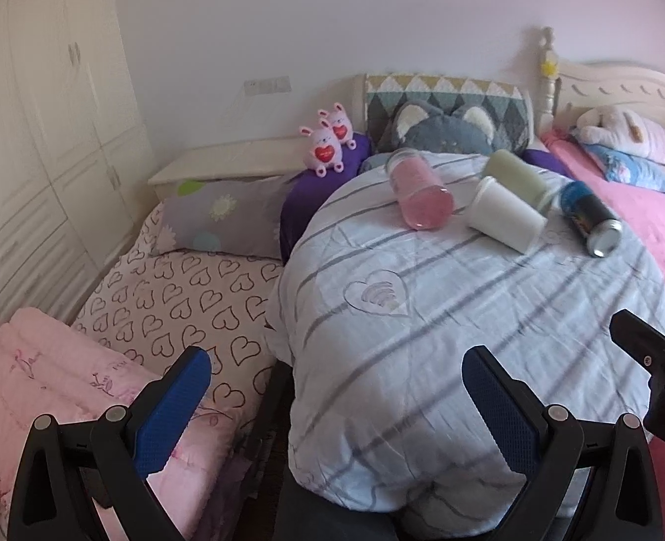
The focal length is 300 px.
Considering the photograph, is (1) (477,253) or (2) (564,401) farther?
(1) (477,253)

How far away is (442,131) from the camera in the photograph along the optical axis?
0.917 meters

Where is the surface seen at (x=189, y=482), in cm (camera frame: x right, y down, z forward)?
(-25.2, 37.8, 39.9)

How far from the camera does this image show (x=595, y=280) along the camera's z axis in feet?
0.887

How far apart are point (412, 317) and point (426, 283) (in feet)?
0.156

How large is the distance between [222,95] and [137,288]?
3.525ft

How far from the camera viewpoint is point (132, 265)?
1119 millimetres

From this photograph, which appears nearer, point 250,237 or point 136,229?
point 250,237

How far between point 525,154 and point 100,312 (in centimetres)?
173.2

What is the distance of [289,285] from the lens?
1.211ft

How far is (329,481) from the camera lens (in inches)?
10.85

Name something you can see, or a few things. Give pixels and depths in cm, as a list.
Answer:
- heart-print mattress (183,302): 93.4 cm

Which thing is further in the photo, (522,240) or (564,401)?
(522,240)

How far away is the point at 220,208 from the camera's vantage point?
1078 mm

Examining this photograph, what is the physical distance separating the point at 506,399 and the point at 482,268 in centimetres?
27.0

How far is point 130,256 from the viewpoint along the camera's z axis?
1.165 meters

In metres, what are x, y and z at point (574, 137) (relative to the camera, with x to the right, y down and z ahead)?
(1.047, -0.566, 0.908)

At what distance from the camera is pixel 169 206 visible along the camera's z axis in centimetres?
118.1
